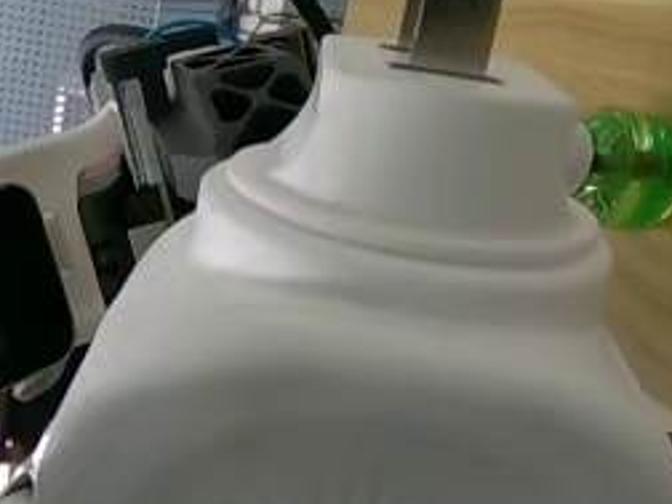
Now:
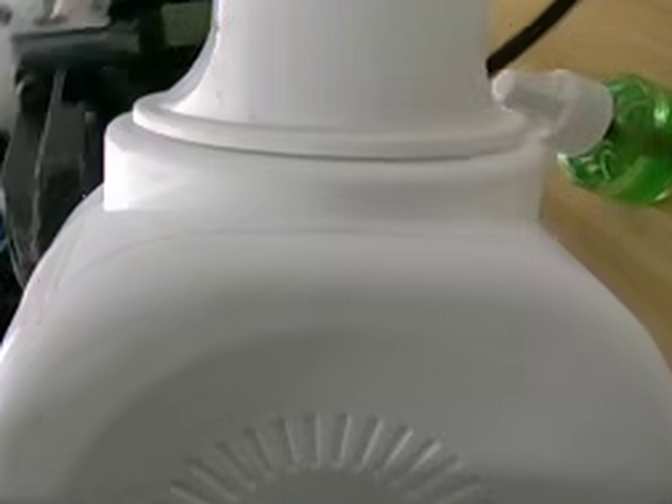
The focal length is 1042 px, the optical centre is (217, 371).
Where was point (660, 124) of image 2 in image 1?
[644, 148]
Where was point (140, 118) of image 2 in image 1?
moved
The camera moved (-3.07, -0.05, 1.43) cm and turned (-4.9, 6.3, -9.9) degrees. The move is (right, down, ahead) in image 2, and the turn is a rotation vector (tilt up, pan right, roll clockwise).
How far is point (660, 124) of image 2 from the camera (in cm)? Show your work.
Match in image 1: (644, 148)
Lens distortion: small
Corrected for the turn = (644, 148) rotated by (4.9, -6.3, 9.9) degrees = (561, 130)
Parallax in x = 561 - 660 = -99 px
Pixels from centre = 561 - 217 = 344 px
Depth = (focal length * move right - pixels from centre * move ahead) / parallax = (1042 * (-3.07) - 344 * 1.43) / (-99) = (-3198.94 - 491.92) / (-99) = -3690.86 / (-99) = 37.3 cm
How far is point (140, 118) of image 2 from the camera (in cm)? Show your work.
Match in image 1: it moved, so can't triangulate
Depth by eye ≈ 8.2 cm
